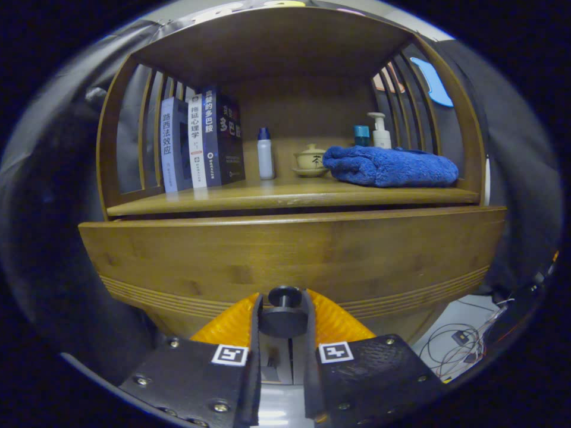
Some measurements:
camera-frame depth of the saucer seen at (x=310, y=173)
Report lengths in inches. 16.0 inches.
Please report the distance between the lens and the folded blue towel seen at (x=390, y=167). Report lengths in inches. 7.3 inches.
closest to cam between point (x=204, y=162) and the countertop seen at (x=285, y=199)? The countertop seen at (x=285, y=199).
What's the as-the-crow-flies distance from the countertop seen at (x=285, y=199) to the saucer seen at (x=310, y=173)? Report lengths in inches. 9.9 inches.
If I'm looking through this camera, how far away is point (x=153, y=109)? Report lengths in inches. 11.3 inches.
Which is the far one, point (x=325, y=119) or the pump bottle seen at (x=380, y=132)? Point (x=325, y=119).
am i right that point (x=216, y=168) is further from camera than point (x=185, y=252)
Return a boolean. True
